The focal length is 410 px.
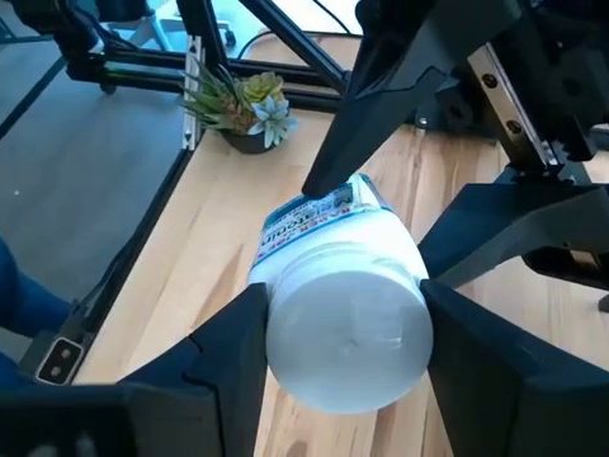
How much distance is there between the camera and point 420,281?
0.104 metres

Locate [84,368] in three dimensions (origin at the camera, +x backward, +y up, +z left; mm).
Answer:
(-440, -151, 236)

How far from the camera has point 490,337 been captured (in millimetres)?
73

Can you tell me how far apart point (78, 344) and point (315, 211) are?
1.328 ft

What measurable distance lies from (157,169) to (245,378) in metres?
1.685

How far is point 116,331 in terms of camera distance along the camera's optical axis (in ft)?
1.503

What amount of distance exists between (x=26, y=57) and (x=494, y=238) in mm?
2635

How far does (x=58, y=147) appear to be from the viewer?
1.750 m

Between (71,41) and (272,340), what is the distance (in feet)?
2.347

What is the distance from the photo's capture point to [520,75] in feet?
0.472

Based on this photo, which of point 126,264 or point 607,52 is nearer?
point 607,52

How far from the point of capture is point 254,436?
86 millimetres

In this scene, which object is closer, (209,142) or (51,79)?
(209,142)

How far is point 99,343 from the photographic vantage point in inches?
17.83

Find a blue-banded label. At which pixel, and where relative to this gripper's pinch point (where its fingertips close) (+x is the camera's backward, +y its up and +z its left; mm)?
[316, 221], offset (-16, 21, 8)

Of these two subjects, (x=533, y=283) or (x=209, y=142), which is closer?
(x=533, y=283)

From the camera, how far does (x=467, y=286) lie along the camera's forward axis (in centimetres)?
45.2

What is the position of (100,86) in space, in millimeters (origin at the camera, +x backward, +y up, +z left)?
(-1916, 661, 950)
